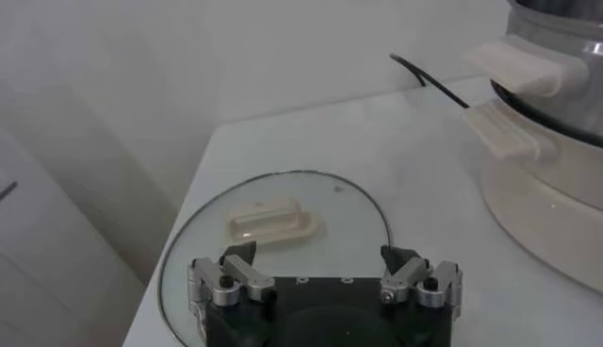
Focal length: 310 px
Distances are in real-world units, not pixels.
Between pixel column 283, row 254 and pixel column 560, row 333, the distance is 263 mm.
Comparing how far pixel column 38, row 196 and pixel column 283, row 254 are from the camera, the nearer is pixel column 283, row 254.
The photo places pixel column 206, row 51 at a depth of 582 mm.
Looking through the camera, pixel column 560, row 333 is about 256 mm away.
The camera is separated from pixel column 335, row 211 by 402 mm.
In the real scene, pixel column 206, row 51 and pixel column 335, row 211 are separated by 401 mm, point to point.
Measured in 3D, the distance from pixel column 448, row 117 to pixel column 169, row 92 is 534 mm.
